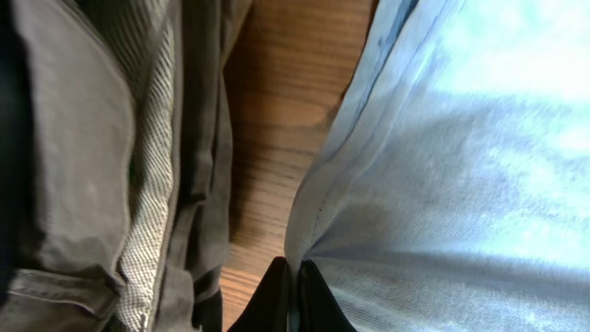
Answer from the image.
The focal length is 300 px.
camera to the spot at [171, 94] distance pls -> 0.088 m.
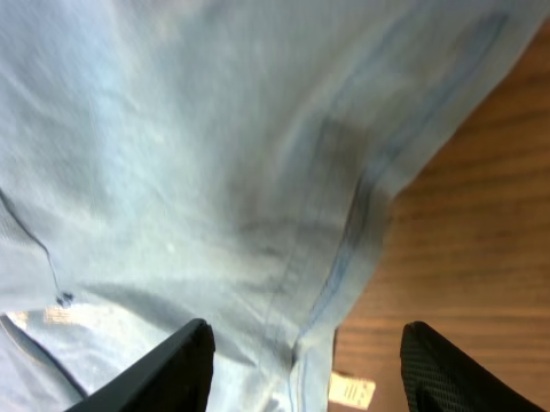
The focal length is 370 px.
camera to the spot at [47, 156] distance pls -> 0.166 m.
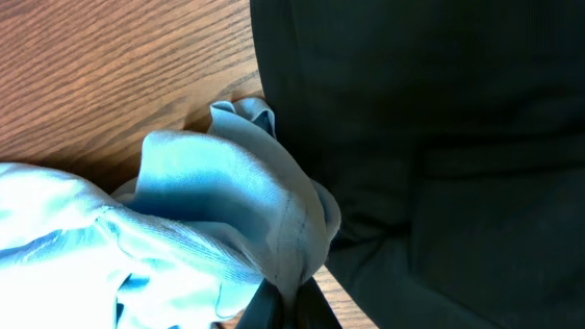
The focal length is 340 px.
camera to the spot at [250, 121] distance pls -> 0.183 m.
